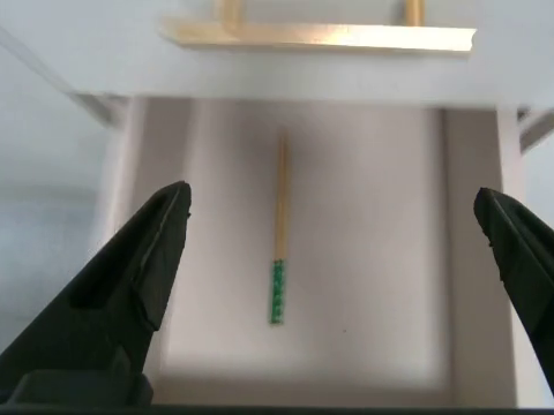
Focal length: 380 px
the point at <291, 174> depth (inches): 19.1
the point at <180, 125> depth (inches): 18.1
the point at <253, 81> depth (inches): 11.0
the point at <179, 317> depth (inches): 17.7
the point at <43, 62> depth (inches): 10.5
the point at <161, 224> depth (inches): 4.1
